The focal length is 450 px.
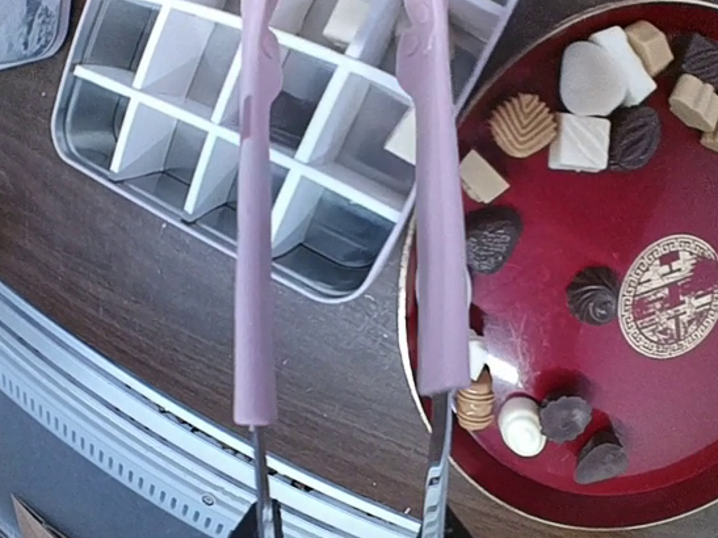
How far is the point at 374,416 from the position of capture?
0.258 m

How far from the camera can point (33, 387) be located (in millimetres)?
319

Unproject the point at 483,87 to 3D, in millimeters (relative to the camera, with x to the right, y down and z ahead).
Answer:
(52, -76, 172)

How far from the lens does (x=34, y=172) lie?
25.9cm

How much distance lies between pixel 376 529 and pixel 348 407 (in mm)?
111

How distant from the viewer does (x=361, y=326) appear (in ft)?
0.796

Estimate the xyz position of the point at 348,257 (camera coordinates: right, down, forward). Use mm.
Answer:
(-5, -6, 230)

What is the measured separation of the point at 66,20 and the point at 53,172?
0.348 ft

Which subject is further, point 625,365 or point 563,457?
point 563,457

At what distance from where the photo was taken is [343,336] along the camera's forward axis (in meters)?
0.247

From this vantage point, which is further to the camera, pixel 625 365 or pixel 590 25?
pixel 625 365

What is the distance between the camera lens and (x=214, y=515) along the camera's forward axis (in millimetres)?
312

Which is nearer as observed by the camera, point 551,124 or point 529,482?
point 551,124

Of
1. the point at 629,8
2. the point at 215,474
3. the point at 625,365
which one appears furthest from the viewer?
the point at 215,474

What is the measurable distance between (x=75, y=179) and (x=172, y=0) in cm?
15.4

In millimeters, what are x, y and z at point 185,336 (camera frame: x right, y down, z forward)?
(-111, 43, 268)

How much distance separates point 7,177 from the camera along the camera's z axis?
0.872ft

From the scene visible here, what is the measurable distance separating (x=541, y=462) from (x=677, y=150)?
0.639 ft

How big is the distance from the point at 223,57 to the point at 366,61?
0.301ft

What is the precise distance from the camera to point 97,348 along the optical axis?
0.949 feet

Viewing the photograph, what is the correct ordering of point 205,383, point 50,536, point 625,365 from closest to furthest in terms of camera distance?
point 625,365, point 205,383, point 50,536

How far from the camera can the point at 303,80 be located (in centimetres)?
20.7

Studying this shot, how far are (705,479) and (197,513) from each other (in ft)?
1.279
